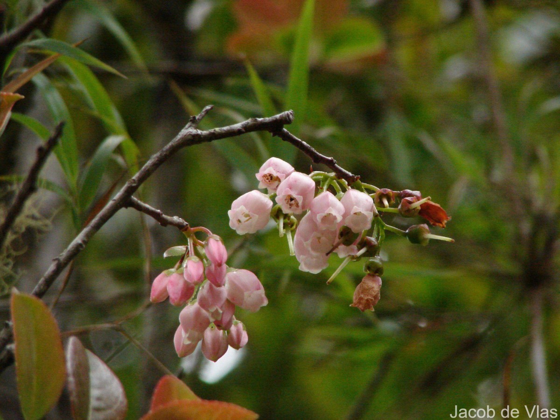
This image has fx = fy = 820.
The thin twig near (x=316, y=156) — how wide is it in reality?
Answer: Looks like 0.2 cm.
The pink flower cluster near (x=207, y=297) — how wide is it in reality?
Answer: Looks like 2.2 cm.
How long do you think the thin twig near (x=316, y=156) is?
Answer: I make the thin twig near (x=316, y=156) about 1.9 cm.
Camera-to-pink flower cluster near (x=207, y=297) range?
Answer: It's about 16.1 cm away.
Looking at this photo, what's the depth of the narrow leaf near (x=72, y=52)?
Answer: I'd estimate 20.3 cm.
